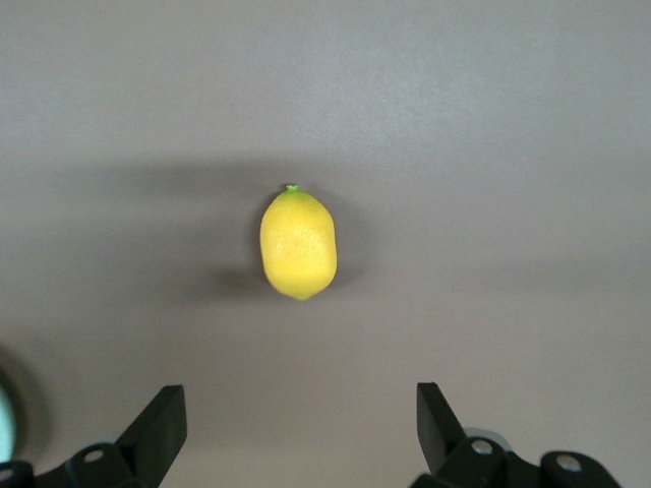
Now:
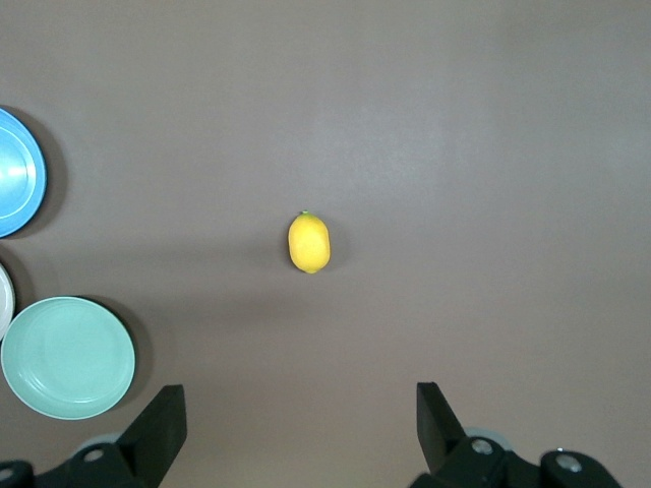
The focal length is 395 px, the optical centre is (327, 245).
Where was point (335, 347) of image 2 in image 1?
[342, 401]
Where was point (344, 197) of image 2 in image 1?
[364, 160]
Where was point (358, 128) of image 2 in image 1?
[396, 24]
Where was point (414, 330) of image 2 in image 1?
[471, 380]
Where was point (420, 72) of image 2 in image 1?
out of view
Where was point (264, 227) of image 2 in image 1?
[221, 211]
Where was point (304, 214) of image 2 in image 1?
[290, 191]
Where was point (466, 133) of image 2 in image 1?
[605, 36]
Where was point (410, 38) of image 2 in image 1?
out of view
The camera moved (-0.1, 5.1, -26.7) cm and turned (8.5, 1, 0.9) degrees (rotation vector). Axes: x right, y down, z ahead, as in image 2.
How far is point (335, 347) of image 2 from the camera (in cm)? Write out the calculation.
Same point in image 1: (342, 401)
Lens distortion: small
Corrected for the turn = (342, 401) rotated by (-8.5, -1, -0.9) degrees = (339, 473)
Disparity in y = 473 − 347 = 126 px
Pixels from centre = 473 − 245 = 228 px
Depth = (focal length × move down − pixels from centre × move ahead) ÷ disparity = (395 × 5.1 − 228 × (-26.7)) ÷ 126 = (2014.5 − (-6087.6)) ÷ 126 = 8102.1 ÷ 126 = 64.3 cm
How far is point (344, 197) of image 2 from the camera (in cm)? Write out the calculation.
Same point in image 1: (364, 160)
Lens distortion: small
Corrected for the turn = (364, 160) rotated by (-8.5, -1, -0.9) degrees = (356, 219)
Disparity in y = 219 − 197 = 22 px
Pixels from centre = 219 − 245 = -26 px
Depth = (focal length × move down − pixels from centre × move ahead) ÷ disparity = (395 × 5.1 − (-26) × (-26.7)) ÷ 22 = (2014.5 − 694.2) ÷ 22 = 1320.3 ÷ 22 = 60.0 cm
